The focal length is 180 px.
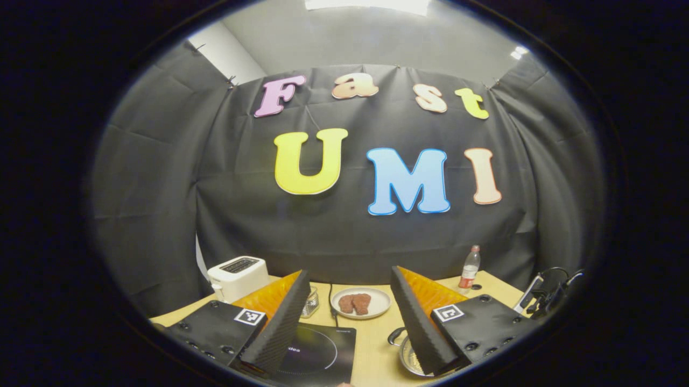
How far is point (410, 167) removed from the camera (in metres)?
0.712

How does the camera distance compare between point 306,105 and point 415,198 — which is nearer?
point 415,198

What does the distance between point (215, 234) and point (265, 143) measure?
0.622 m

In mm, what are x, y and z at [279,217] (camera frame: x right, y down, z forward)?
(-291, 111, 726)

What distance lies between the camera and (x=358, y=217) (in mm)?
709

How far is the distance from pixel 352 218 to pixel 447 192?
451mm

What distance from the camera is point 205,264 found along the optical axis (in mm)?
703

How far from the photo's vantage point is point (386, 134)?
2.423 ft

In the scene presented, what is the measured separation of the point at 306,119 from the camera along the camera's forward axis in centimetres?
78.9

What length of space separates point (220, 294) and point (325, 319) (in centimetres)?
35.3

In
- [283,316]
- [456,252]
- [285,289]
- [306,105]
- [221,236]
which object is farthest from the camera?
[306,105]

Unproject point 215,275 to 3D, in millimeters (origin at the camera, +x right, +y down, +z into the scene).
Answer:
(-399, 280, 363)

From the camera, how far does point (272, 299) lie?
0.291ft

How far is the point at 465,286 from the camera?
1.456ft

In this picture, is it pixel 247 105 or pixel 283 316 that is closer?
pixel 283 316

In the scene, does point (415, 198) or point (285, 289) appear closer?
point (285, 289)

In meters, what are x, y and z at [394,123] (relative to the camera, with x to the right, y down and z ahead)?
(0.245, -0.400, 0.744)

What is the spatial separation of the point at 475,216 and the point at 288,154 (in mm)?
963

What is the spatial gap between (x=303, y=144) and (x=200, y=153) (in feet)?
2.174

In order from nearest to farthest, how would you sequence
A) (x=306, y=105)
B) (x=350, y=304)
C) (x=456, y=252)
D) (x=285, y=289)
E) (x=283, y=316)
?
(x=283, y=316), (x=285, y=289), (x=350, y=304), (x=456, y=252), (x=306, y=105)

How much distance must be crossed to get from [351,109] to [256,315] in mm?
924

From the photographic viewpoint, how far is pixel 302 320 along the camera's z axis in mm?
405

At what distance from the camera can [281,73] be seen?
0.891 meters
